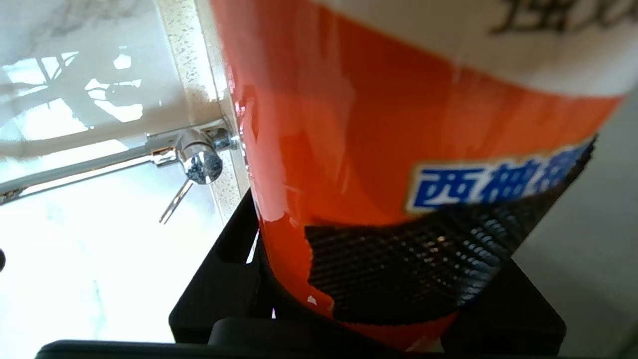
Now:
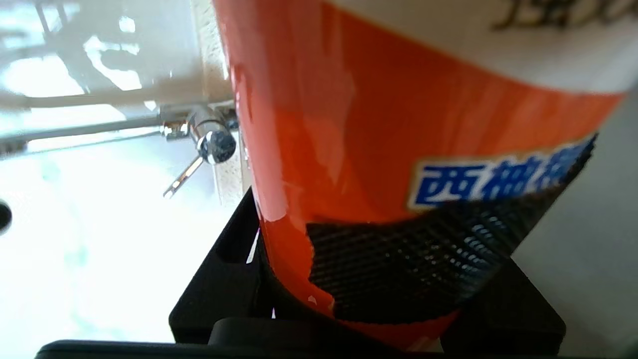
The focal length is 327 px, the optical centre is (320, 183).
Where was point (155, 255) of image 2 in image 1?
[166, 280]
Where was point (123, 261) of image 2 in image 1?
[136, 289]
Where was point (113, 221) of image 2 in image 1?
[120, 251]
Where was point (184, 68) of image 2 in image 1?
[169, 96]
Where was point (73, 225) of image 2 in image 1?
[82, 260]
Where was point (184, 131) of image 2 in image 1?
[173, 156]
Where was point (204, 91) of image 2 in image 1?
[189, 116]
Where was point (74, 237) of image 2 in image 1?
[85, 272]
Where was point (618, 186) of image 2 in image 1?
[600, 155]
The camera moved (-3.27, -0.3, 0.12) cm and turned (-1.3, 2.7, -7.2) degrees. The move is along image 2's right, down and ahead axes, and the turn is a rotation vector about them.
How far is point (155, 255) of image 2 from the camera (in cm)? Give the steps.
Match in image 1: (166, 280)
Lens distortion: small
With the camera's turn undone = (166, 280) rotated by (1.3, -2.7, 7.2) degrees = (137, 253)
Disparity in x = 137 - 155 = -18 px
Pixels from centre = 137 - 320 = -183 px
Depth = (focal length · move right - pixels from centre · move ahead) / disparity = (327 · (-3.27) - (-183) · 0.12) / (-18) = (-1069.29 - (-21.96)) / (-18) = -1047.33 / (-18) = 58.2 cm
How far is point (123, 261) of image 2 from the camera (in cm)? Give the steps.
Match in image 1: (136, 289)
Lens distortion: small
With the camera's turn undone = (136, 289) rotated by (1.3, -2.7, 7.2) degrees = (105, 258)
Disparity in x = 105 - 123 = -18 px
Pixels from centre = 105 - 320 = -215 px
Depth = (focal length · move right - pixels from centre · move ahead) / disparity = (327 · (-3.27) - (-215) · 0.12) / (-18) = (-1069.29 - (-25.8)) / (-18) = -1043.49 / (-18) = 58.0 cm
